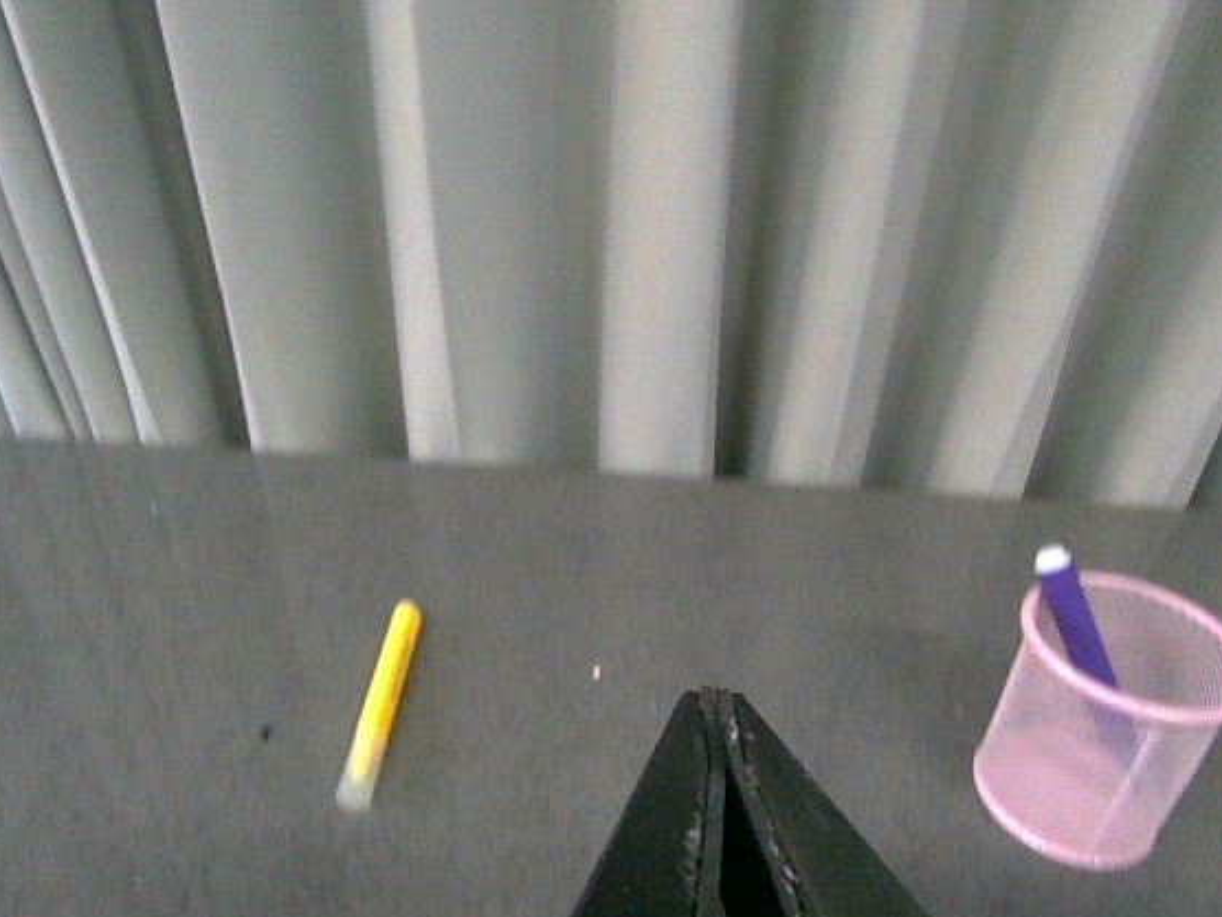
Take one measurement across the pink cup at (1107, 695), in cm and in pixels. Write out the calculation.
Actual size ~ 12.7 cm
Edges: (1010, 833), (1178, 596)
Size in pixels = sqrt((1178 - 1010)**2 + (833 - 596)**2) = 291 px
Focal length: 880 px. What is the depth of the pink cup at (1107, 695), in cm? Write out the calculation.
Distance from the camera = focal length * actual size / size in pixels = 880 * 12.7 / 291 = 38.4 cm
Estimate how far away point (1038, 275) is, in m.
0.570
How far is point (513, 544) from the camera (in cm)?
57.7
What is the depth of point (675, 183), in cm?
53.4
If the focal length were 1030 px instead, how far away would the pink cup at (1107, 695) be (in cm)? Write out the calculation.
Distance from the camera = focal length * actual size / size in pixels = 1030 * 12.7 / 291 = 45.0 cm
